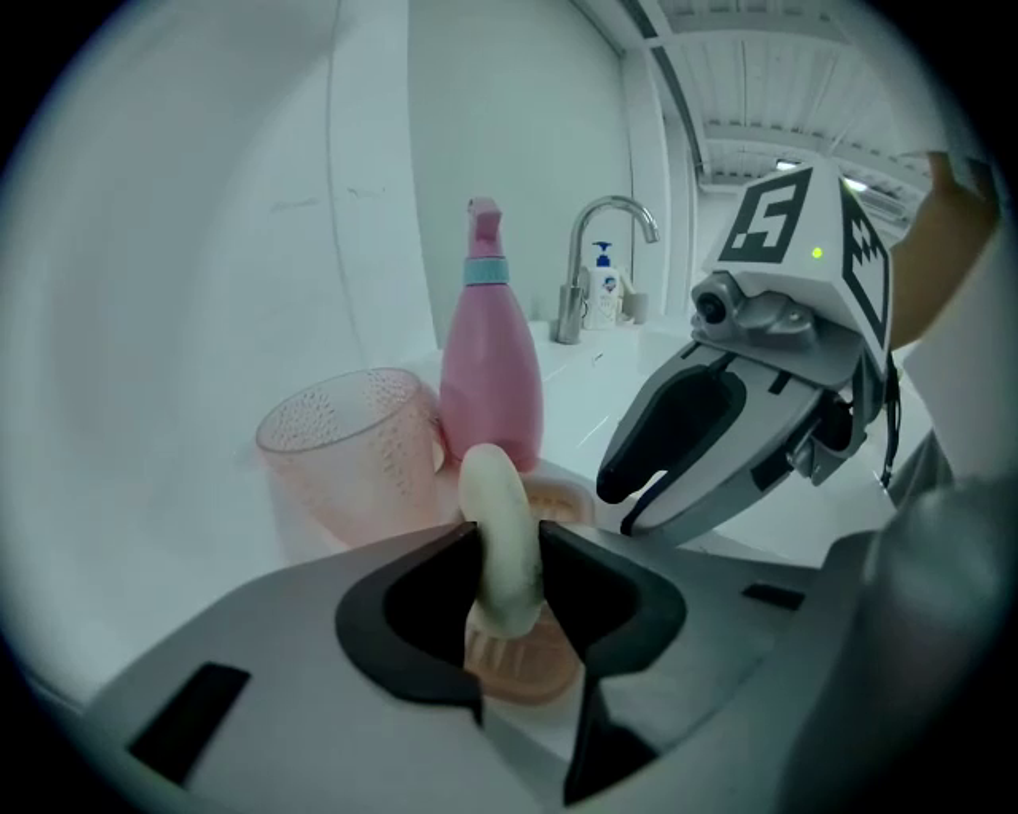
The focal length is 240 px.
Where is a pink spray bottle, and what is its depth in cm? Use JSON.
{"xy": [489, 396], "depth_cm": 14.4}
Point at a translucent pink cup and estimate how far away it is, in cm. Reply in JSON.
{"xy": [347, 445], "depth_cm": 7.2}
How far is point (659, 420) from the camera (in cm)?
12.9
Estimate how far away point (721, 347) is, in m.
0.11
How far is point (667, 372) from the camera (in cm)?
13.8
